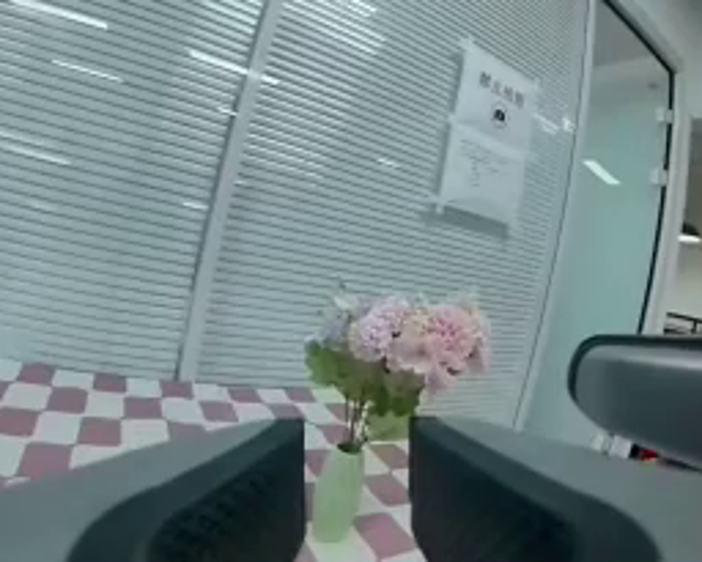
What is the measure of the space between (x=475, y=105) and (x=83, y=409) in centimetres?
113.5

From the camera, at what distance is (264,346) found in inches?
36.00

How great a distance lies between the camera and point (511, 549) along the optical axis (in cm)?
7.6

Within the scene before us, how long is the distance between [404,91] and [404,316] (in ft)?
2.422

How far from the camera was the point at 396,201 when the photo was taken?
99.4cm

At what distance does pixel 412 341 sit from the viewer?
0.387 metres

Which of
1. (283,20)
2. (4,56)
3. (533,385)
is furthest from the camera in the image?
(533,385)

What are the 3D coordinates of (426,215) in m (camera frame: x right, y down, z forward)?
(0.196, -0.168, 1.042)

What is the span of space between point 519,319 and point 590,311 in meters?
0.557

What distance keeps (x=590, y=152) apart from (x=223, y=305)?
1.423 m

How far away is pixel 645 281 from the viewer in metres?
1.789

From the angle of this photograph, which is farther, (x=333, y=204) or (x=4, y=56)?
(x=333, y=204)

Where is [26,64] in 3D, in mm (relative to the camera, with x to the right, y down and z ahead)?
(-602, -375, 569)

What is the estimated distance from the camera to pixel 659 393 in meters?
0.099

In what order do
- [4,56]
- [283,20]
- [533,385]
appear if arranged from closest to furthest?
[4,56], [283,20], [533,385]

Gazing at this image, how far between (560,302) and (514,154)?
0.649 metres

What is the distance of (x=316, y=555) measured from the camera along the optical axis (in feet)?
1.506

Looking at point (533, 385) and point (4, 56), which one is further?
point (533, 385)

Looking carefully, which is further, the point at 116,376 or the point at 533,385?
the point at 533,385

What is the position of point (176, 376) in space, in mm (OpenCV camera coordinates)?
(-360, 207, 829)

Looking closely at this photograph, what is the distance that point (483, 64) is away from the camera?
3.366 feet

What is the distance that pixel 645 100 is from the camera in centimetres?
159.7

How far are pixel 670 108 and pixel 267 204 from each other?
7.010 ft
